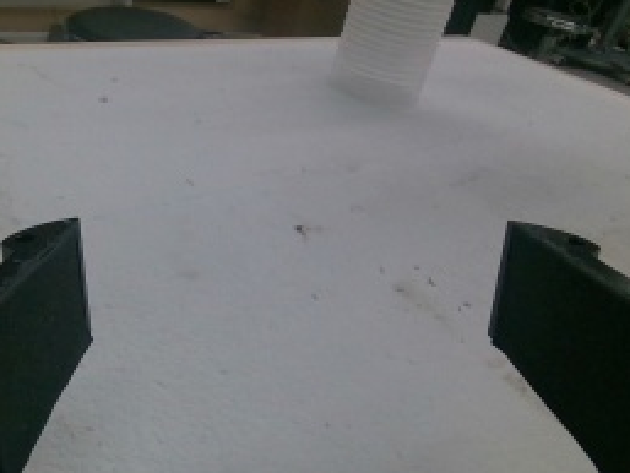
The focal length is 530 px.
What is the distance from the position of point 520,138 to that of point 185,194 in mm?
269

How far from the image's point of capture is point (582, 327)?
0.08 meters

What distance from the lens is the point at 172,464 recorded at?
0.13m

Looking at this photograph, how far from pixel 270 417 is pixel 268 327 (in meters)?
0.04

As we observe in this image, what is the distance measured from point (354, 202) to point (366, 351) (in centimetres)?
10.2

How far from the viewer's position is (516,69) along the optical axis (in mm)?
590

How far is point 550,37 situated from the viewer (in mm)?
2784

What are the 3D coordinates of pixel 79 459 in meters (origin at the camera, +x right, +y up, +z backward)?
(-0.059, -0.056, -0.125)

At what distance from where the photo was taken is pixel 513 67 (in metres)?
0.60

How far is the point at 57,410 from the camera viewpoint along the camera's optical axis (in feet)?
0.44

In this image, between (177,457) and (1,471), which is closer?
(1,471)

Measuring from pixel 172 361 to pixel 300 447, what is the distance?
0.05 m

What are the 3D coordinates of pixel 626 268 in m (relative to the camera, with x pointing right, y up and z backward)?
(0.148, -0.016, -0.277)

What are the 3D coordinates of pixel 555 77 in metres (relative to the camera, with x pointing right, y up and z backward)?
(0.249, 0.167, -0.598)

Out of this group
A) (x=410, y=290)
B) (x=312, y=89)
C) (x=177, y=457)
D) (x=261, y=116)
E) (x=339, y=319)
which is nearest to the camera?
(x=177, y=457)

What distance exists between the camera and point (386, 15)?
0.37 meters

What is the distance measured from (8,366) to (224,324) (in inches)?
4.42

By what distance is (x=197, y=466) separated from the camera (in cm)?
13.2

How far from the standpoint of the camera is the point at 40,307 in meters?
0.08

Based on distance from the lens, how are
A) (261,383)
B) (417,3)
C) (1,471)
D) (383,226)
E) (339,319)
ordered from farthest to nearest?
(417,3), (383,226), (339,319), (261,383), (1,471)

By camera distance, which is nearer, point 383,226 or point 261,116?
point 383,226

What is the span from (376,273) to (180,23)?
45.79 inches
